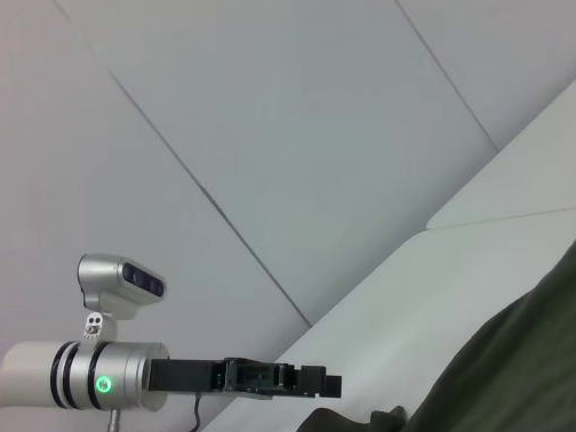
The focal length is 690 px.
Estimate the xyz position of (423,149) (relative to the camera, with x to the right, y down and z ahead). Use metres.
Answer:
(0.198, -0.098, 1.014)

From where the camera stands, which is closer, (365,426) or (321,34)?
(365,426)

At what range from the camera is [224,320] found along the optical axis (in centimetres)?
92.7

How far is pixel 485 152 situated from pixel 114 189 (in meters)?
0.542

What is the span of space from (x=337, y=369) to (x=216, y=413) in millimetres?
247

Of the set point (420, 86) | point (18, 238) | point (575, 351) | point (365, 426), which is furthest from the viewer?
point (420, 86)

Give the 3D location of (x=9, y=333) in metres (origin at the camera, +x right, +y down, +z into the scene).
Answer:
(-0.338, 0.143, 0.849)

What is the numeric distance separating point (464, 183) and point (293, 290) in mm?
307

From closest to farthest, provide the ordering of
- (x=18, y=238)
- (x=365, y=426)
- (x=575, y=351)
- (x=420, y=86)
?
1. (x=575, y=351)
2. (x=365, y=426)
3. (x=18, y=238)
4. (x=420, y=86)

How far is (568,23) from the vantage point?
3.561ft

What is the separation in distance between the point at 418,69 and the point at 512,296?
1.668 ft

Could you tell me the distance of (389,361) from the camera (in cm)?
64.8

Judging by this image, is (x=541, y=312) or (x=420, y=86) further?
(x=420, y=86)

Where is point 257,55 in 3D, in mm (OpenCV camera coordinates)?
(-41, -217, 945)

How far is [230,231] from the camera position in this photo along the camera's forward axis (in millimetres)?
930

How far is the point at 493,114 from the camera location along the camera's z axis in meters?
1.047

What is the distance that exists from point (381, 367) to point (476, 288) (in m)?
0.117

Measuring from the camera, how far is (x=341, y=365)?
2.375 feet

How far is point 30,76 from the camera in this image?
0.863 m

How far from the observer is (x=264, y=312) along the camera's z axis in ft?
3.093

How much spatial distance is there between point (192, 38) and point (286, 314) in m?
0.391

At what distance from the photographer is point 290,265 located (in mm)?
951

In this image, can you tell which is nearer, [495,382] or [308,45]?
[495,382]
